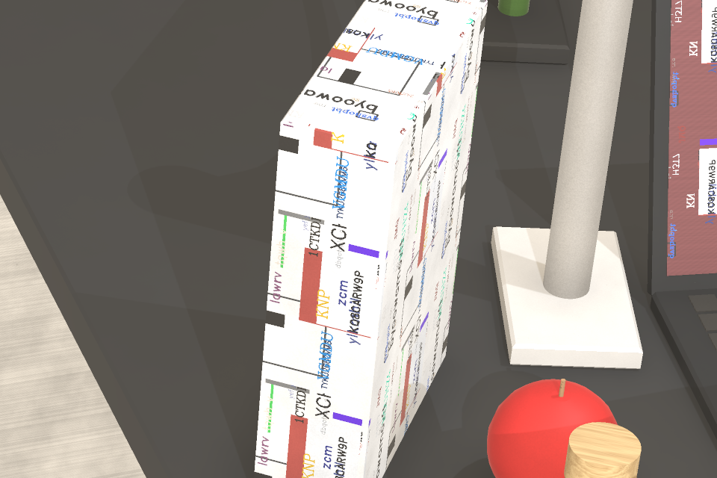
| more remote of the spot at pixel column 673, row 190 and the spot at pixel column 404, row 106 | The spot at pixel column 673, row 190. |
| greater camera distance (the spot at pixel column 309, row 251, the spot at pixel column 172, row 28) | The spot at pixel column 172, row 28. |
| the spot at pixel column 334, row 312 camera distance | 1.41 m. |
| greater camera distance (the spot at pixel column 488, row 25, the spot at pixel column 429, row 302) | The spot at pixel column 488, row 25. |
